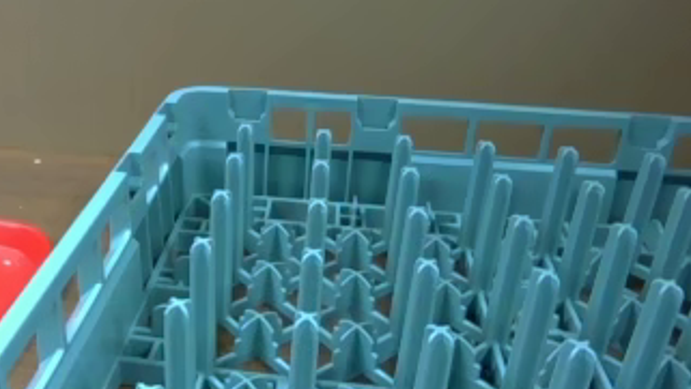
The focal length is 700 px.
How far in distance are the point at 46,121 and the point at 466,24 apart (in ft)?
1.25

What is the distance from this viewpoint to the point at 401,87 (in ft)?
2.01

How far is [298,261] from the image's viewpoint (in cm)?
46.2

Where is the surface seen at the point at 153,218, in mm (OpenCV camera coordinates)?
(-123, 15, 435)

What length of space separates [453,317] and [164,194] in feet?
0.66

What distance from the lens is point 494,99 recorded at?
61.8cm

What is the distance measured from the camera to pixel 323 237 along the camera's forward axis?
1.445ft

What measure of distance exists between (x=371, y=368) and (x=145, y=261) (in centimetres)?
15.0

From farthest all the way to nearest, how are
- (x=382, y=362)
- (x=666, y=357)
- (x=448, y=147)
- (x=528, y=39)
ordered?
1. (x=528, y=39)
2. (x=448, y=147)
3. (x=382, y=362)
4. (x=666, y=357)

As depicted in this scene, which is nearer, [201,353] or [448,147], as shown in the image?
[201,353]

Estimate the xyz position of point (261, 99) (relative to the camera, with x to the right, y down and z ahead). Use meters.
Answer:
(-0.064, -0.071, 0.517)

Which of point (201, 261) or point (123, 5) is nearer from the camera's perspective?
point (201, 261)

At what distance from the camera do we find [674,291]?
332mm

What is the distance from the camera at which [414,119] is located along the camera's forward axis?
1.766ft

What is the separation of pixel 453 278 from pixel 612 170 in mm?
154

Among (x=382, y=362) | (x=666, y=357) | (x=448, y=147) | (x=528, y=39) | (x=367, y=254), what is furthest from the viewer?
(x=528, y=39)

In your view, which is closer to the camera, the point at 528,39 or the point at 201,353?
the point at 201,353

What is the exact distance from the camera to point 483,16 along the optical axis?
1.929 feet

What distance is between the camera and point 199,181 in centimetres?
53.0

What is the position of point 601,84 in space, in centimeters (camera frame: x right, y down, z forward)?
(20.8, -9.1, 61.4)

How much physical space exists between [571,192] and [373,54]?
8.04 inches

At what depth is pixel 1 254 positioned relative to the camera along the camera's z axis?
45.4cm

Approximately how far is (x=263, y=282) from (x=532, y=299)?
6.27 inches
